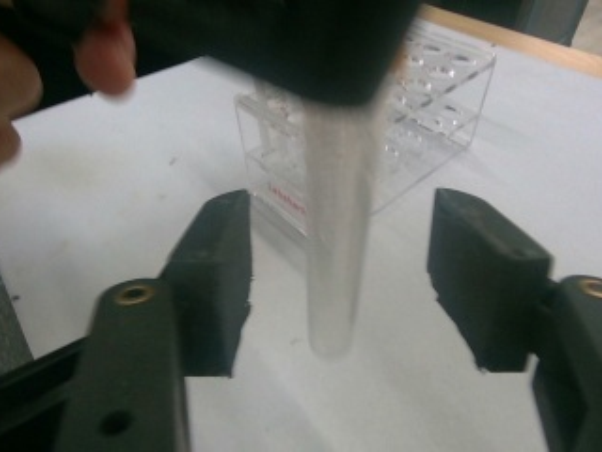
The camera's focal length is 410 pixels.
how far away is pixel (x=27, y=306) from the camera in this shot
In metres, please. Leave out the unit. 0.23
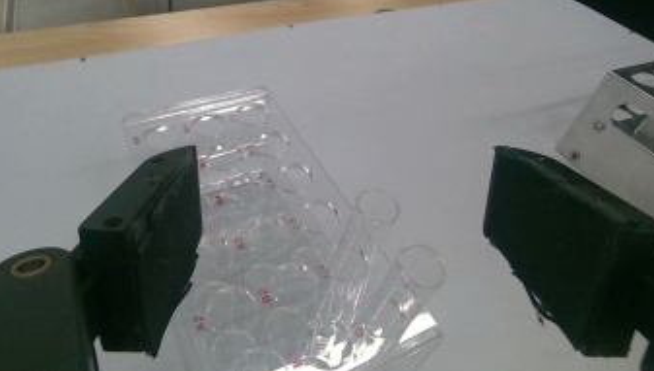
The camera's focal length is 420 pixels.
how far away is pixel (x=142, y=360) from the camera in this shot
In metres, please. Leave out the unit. 0.20
